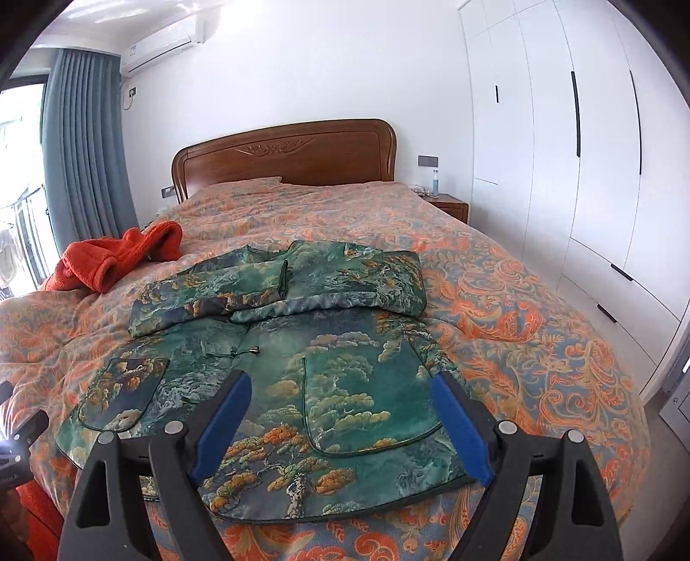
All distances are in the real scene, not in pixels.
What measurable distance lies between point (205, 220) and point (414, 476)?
1412 mm

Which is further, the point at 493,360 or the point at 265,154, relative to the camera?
the point at 265,154

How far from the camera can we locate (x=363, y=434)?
215 mm

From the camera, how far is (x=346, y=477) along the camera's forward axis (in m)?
0.180

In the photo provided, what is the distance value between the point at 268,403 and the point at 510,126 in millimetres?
2124

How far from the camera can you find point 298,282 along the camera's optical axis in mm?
481

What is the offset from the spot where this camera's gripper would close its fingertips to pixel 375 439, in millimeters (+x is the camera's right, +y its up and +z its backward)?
(30, -89, -81)

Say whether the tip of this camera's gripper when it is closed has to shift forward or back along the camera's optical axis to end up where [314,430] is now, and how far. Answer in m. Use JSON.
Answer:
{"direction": "forward", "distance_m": 0.095}

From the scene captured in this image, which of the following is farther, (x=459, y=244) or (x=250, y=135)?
(x=250, y=135)

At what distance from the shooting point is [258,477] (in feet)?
0.594

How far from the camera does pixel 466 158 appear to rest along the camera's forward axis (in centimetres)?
193.3

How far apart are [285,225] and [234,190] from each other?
2.932 ft

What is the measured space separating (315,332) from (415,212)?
0.771 meters

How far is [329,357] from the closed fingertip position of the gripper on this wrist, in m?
0.179

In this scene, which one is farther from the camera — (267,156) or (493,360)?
(267,156)

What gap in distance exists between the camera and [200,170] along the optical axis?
70.03 inches

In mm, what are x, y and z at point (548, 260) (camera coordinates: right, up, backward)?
(1262, 223, -1232)

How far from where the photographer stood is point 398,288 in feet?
1.419

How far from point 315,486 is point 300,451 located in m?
0.038

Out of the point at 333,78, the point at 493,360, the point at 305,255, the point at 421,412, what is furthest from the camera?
the point at 333,78

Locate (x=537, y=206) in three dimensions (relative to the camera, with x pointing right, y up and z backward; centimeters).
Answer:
(124.1, 57.2, -126.4)

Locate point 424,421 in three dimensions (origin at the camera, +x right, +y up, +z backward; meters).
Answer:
(0.078, -0.114, -0.217)

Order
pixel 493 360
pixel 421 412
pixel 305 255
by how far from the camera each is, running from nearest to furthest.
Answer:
1. pixel 421 412
2. pixel 493 360
3. pixel 305 255

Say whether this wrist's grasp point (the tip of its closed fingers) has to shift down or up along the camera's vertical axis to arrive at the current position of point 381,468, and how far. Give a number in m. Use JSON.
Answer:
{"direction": "down", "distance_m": 0.104}

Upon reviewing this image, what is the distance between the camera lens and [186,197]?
186.4 cm

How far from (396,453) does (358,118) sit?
7.083 ft

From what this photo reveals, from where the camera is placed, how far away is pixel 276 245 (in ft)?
2.369
